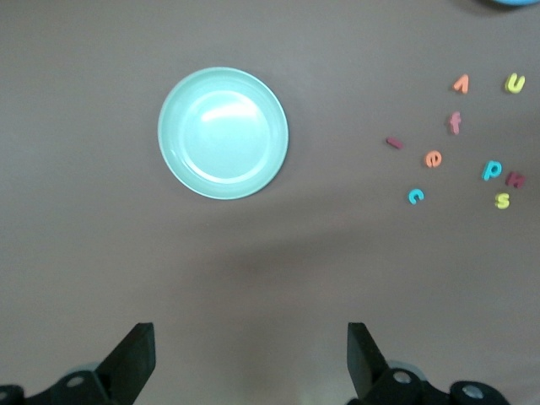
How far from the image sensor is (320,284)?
0.577 metres

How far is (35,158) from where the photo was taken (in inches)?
20.64

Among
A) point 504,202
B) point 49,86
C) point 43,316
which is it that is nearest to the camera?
point 49,86

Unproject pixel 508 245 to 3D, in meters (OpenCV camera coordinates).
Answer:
(0.414, 0.070, 0.568)

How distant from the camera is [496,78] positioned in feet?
1.673

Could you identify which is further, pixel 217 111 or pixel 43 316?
pixel 43 316

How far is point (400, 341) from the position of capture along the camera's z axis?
0.603 metres

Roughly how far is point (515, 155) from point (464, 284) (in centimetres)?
23.6

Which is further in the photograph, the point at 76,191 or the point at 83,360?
the point at 83,360

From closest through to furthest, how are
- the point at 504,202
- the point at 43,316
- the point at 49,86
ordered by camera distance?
1. the point at 49,86
2. the point at 504,202
3. the point at 43,316

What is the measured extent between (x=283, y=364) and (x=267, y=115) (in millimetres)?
449

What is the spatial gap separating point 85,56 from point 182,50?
148mm

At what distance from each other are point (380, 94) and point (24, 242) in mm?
641

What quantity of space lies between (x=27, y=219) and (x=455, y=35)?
0.750 metres

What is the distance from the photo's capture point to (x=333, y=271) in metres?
0.573

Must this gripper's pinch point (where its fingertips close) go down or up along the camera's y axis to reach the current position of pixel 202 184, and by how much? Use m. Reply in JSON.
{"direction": "up", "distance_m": 0.097}

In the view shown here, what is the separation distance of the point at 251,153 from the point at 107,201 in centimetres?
25.3

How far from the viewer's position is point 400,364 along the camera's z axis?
2.006 feet

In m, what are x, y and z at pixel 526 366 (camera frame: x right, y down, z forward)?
(0.484, 0.305, 0.619)

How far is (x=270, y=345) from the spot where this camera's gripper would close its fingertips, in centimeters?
47.8

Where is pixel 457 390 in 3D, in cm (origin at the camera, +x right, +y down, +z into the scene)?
(5.5, 5.5, 9.7)

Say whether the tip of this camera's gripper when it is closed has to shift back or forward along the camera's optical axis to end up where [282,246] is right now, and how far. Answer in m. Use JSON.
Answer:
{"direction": "forward", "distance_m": 0.397}

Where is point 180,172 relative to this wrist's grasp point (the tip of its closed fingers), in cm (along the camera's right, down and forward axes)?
(-13.5, -11.5, 34.9)

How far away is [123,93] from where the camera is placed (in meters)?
0.506

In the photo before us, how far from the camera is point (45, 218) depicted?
21.45 inches

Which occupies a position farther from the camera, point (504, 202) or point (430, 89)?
point (504, 202)

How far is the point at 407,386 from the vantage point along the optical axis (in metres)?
0.099
